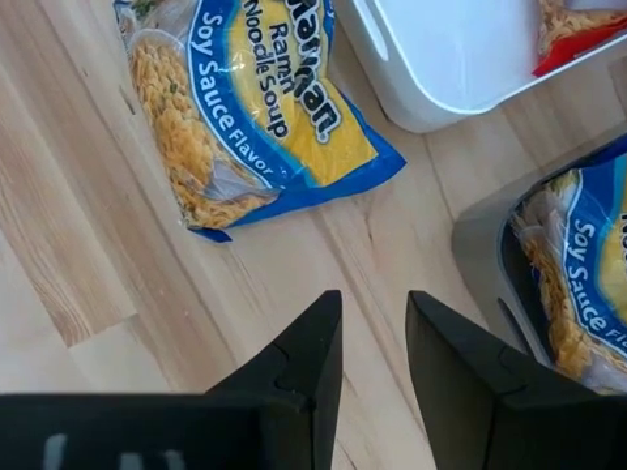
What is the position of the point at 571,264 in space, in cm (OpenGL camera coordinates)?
(12.0, -1.4, -18.8)

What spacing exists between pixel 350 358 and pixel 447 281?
73 mm

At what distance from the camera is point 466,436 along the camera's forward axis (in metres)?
0.065

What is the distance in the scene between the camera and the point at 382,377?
0.803 feet

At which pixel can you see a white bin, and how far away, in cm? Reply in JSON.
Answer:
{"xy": [461, 78], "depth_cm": 23.8}

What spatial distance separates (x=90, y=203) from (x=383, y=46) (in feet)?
0.582

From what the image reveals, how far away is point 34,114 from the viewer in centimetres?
23.7

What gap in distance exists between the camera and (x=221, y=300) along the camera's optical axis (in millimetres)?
242

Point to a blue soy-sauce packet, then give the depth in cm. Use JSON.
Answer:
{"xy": [239, 118], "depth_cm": 18.9}

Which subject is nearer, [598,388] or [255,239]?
[598,388]

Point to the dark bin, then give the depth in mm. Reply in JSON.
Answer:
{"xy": [486, 261], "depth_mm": 183}

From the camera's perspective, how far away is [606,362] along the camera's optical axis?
0.177m

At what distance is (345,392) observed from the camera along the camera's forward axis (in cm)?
24.5

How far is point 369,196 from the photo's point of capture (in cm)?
24.3

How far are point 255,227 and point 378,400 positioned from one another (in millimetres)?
124

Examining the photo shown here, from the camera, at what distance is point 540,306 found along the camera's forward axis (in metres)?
0.217

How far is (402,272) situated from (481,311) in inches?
2.03

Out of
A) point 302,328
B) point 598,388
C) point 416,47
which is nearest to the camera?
point 302,328

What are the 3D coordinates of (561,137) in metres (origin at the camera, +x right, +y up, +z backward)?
(0.149, 0.059, -0.244)

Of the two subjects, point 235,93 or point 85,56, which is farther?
point 85,56
